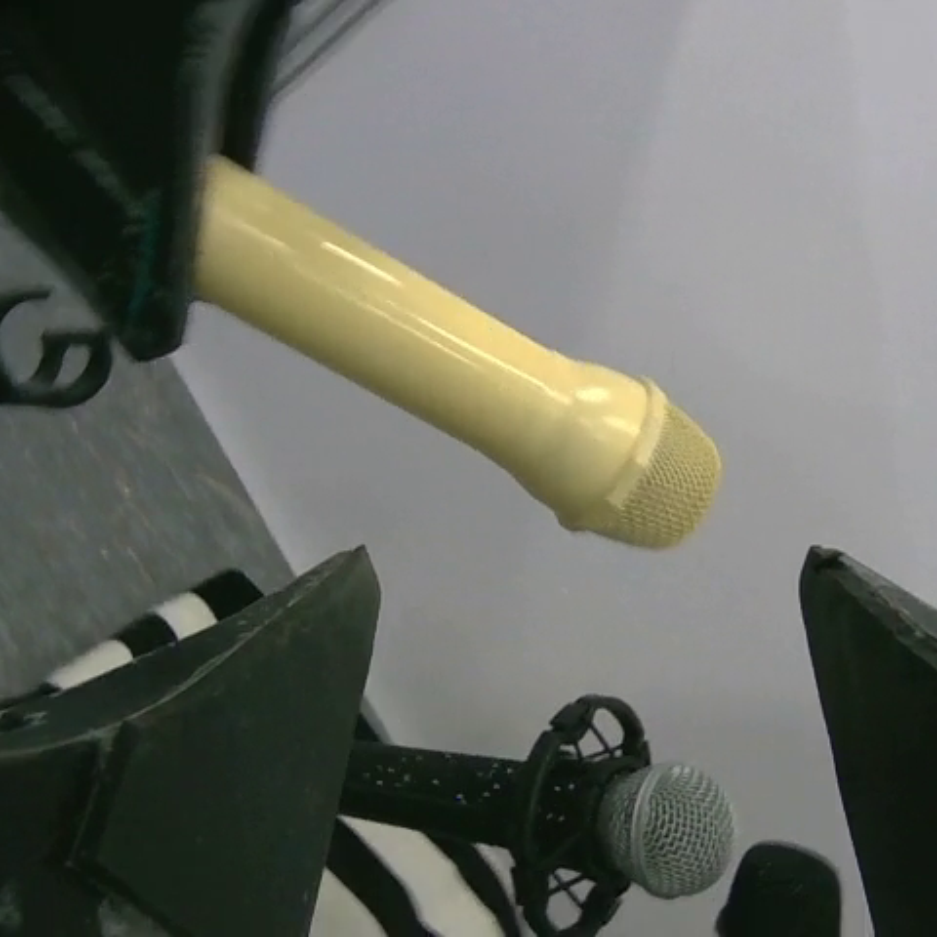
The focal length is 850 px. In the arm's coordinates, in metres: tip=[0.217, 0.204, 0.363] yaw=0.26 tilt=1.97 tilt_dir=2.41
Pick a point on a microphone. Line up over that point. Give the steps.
Microphone: pixel (787, 889)
Where the gripper would land: left of the image
Gap right in the image ≈ 0.191 m
Gap up in the image ≈ 0.152 m
Image right, in the arm's axes = (cos(yaw), sin(yaw)) = (cos(0.26), sin(0.26)) = (0.966, 0.257)
Image up, in the arm's axes = (-sin(yaw), cos(yaw)) = (-0.257, 0.966)
Move = gap right × image right + gap up × image up = 0.191 × (0.966, 0.257) + 0.152 × (-0.257, 0.966) = (0.145, 0.196) m
New position = tip + move = (0.217, 0.204) + (0.145, 0.196) = (0.362, 0.400) m
Length of the move = √(0.145² + 0.196²) = 0.244 m
Lined up before moving (within 0.02 m)? 0.244 ≥ 0.02, so no
